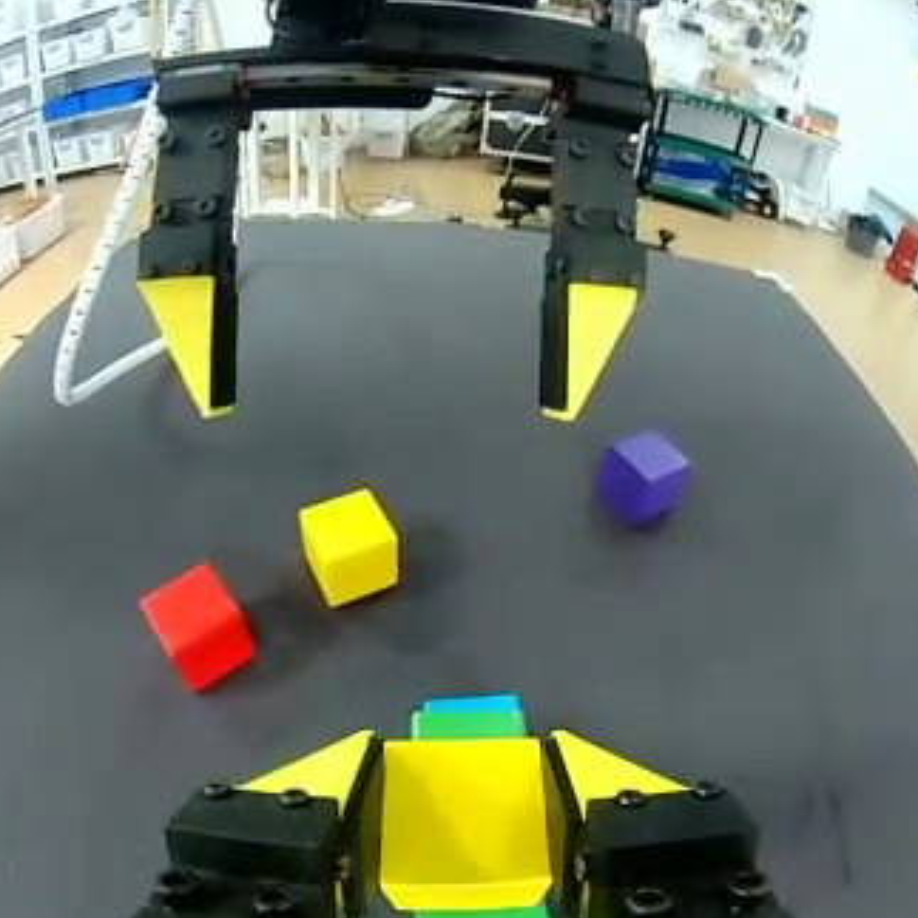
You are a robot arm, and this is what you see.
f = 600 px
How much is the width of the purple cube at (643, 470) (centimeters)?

Approximately 4.5 centimeters.

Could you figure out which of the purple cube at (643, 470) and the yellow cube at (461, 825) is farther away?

The purple cube.

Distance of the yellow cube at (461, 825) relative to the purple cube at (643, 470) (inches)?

Approximately 8.0 inches.

